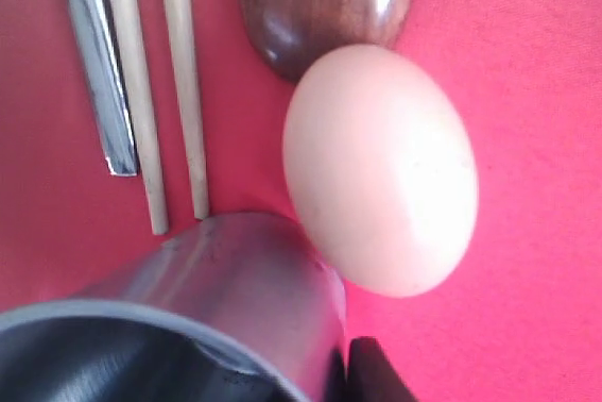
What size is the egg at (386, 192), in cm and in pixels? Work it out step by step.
Actual size ~ 5.6 cm
Opposite edges: (345, 47), (415, 293)
Apparent size = sqrt((415 - 345)**2 + (293 - 47)**2) = 256 px
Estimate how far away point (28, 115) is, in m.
0.157
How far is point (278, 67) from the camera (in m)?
0.131
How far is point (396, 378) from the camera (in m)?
0.097
